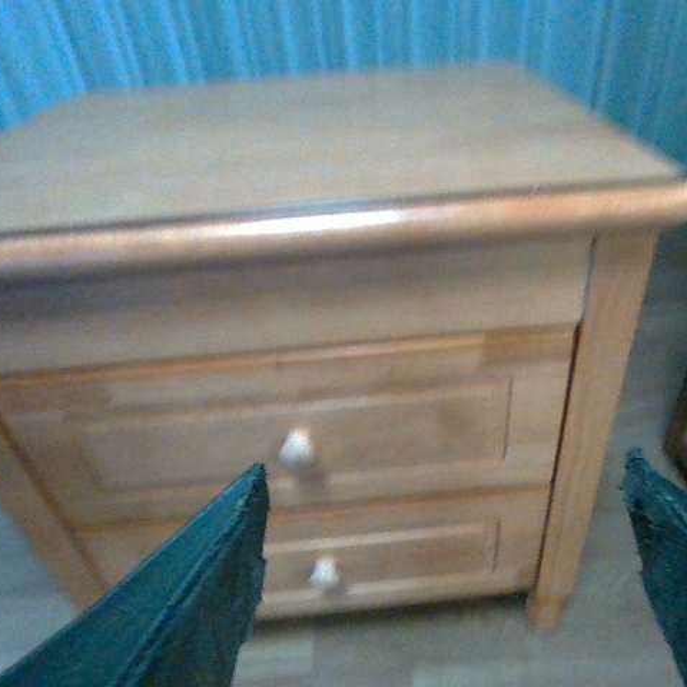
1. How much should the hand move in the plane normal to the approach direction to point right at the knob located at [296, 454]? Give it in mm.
75 mm left, 194 mm down
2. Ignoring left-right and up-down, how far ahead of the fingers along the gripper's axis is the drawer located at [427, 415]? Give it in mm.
251 mm
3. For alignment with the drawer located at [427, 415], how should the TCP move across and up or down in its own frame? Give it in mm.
16 mm right, 173 mm down
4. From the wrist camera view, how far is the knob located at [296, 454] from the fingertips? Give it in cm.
31.4 cm
